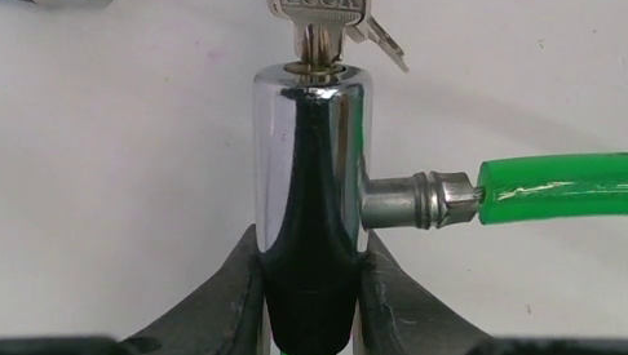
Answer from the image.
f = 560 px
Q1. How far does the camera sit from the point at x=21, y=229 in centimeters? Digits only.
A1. 30.6

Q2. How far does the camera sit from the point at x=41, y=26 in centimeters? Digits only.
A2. 31.0

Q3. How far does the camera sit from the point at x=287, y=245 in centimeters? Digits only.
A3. 10.6

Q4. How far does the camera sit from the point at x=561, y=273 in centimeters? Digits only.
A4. 20.7

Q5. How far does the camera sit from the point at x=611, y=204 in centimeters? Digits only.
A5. 10.2

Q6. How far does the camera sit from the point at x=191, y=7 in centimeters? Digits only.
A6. 27.5

